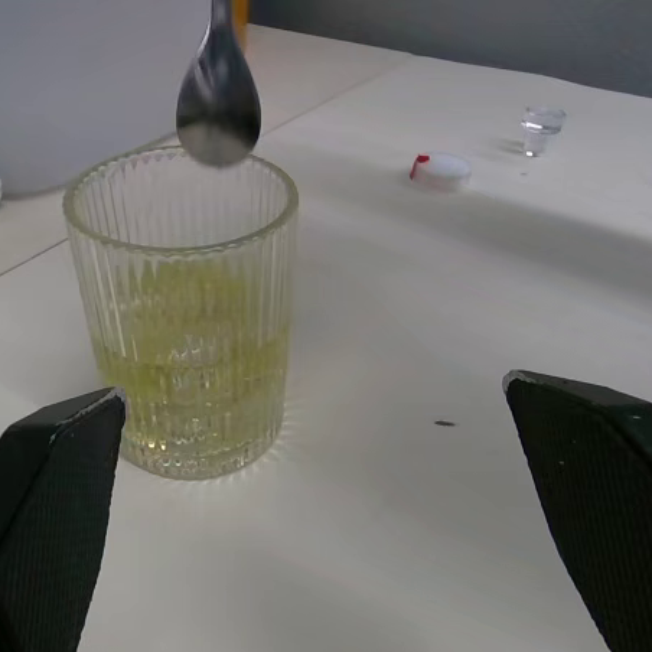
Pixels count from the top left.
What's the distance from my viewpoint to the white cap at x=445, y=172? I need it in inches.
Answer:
14.6in
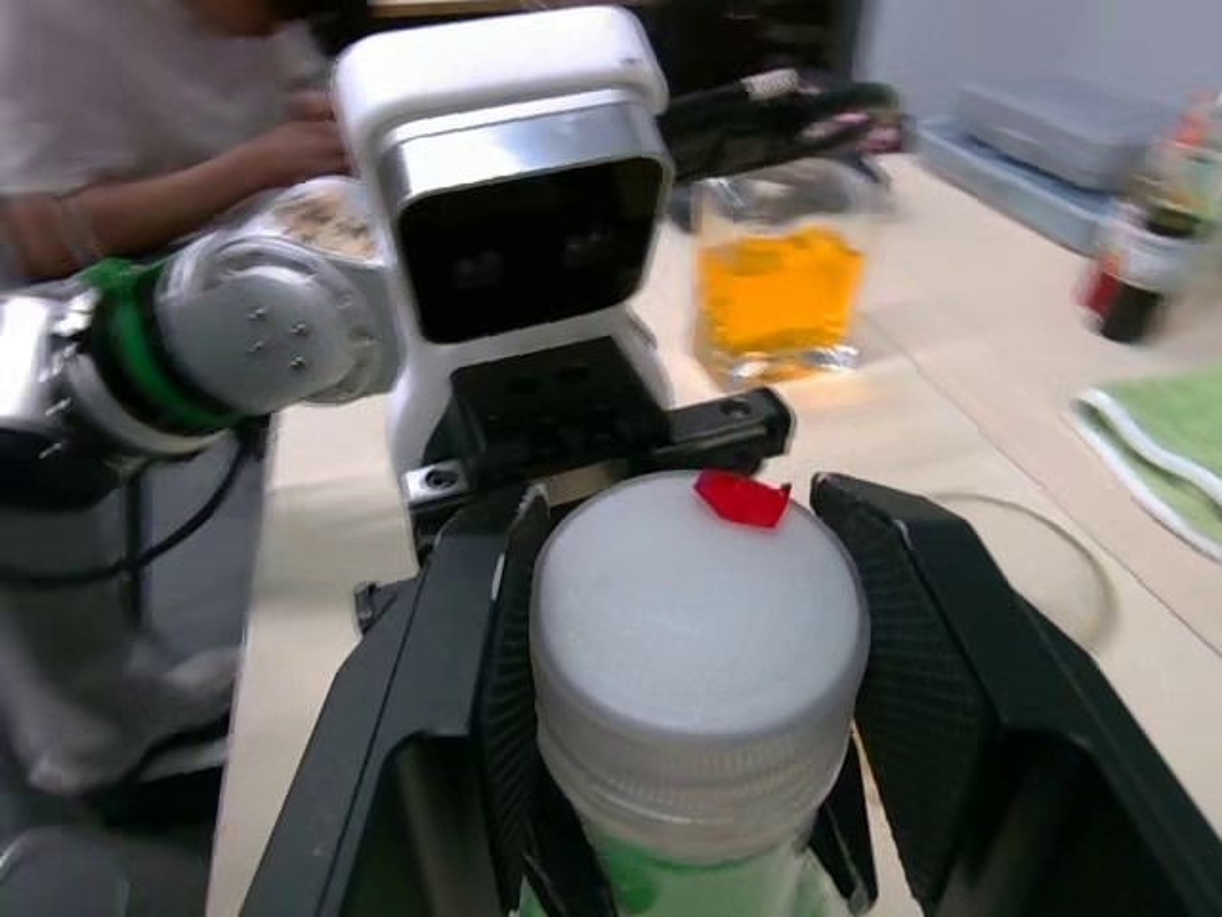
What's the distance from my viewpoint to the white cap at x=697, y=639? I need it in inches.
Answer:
3.0in
